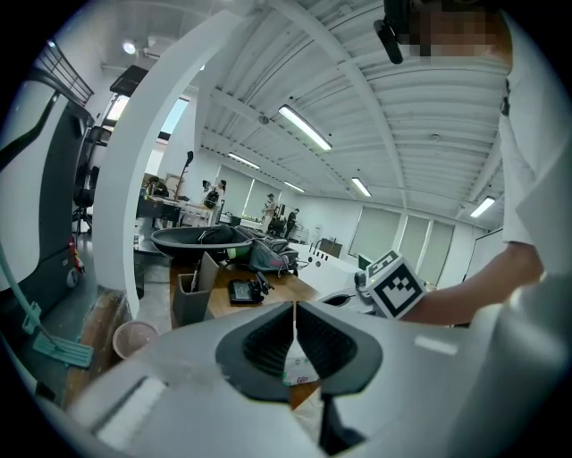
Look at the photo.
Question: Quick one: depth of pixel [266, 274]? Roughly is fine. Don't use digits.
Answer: Sixty-five centimetres.

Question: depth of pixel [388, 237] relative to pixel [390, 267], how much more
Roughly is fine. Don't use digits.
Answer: Three hundred sixty-five centimetres.

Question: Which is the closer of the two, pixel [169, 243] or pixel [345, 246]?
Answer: Pixel [169, 243].

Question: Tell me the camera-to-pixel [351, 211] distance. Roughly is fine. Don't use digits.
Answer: Four hundred thirty-nine centimetres.

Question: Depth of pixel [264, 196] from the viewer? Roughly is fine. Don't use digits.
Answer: Five hundred fifteen centimetres.

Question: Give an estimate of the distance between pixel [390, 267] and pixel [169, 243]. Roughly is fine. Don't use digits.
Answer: Fifty-eight centimetres.

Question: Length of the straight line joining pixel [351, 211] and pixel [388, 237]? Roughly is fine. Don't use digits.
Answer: One hundred forty-nine centimetres.

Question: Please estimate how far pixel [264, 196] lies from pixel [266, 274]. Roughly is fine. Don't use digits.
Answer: Four hundred eighty-six centimetres.

